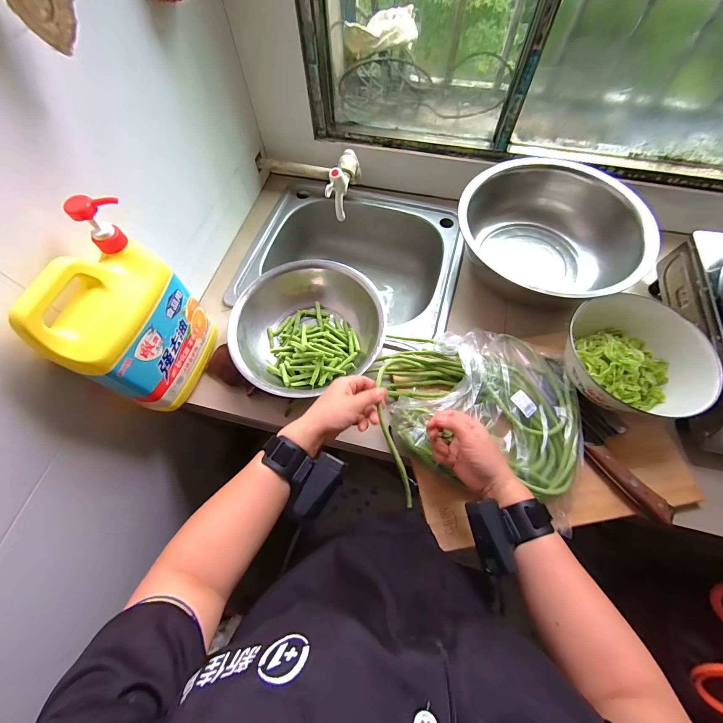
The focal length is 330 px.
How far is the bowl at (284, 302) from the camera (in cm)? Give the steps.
Edges: (226, 328), (386, 328)
True span ≈ 27.7 cm
Span in the image = 386 − 226 = 160 px
Distance from the camera = focal length × true span ÷ span in the image = 330 × 27.7 ÷ 160 = 57.1 cm
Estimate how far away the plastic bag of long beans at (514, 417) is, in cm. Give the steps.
Edges: (381, 430), (581, 430)
True span ≈ 31.7 cm
Span in the image = 581 − 381 = 200 px
Distance from the camera = focal length × true span ÷ span in the image = 330 × 31.7 ÷ 200 = 52.3 cm
